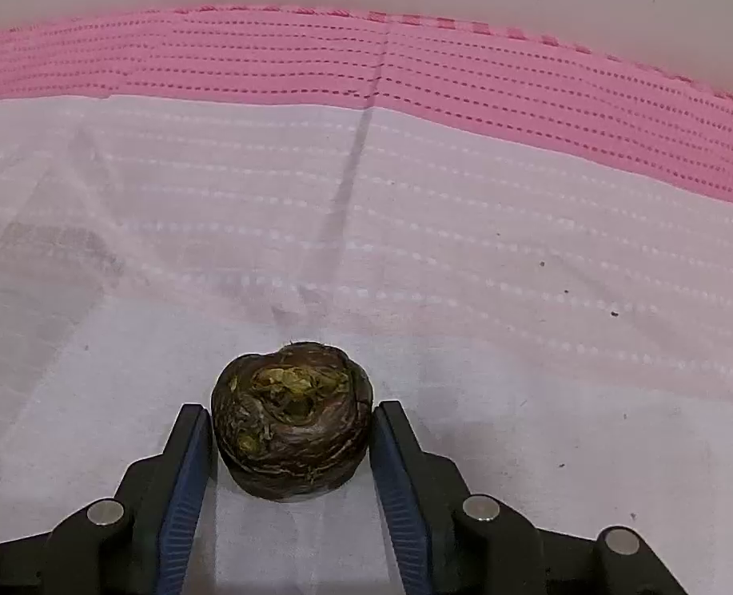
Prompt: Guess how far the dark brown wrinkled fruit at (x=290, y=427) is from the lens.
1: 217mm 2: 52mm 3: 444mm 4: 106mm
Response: 4

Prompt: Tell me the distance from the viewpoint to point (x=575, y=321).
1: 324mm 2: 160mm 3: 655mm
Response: 2

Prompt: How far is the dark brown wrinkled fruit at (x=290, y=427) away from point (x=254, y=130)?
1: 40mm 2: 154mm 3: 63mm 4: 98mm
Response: 2

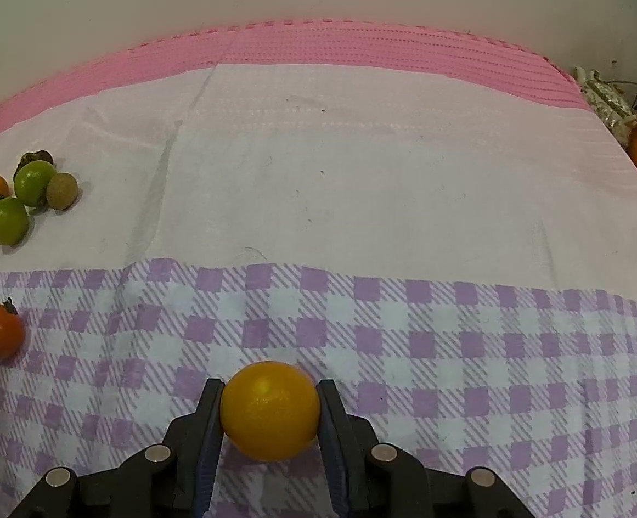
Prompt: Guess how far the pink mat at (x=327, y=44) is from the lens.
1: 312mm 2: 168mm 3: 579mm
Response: 1

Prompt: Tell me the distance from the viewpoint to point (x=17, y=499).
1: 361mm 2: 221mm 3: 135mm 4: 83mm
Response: 4

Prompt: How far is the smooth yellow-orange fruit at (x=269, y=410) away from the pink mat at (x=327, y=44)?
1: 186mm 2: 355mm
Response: 2

